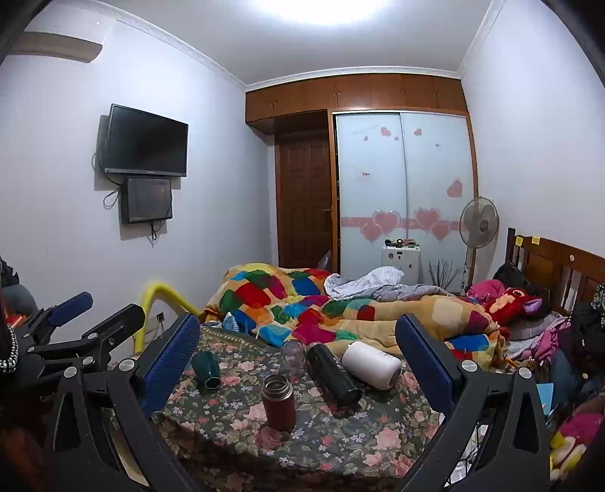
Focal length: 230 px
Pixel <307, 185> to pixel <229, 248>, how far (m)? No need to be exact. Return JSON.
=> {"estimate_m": 1.4}
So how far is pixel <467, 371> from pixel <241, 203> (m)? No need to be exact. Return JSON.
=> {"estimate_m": 2.7}
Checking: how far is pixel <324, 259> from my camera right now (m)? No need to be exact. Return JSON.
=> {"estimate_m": 3.0}
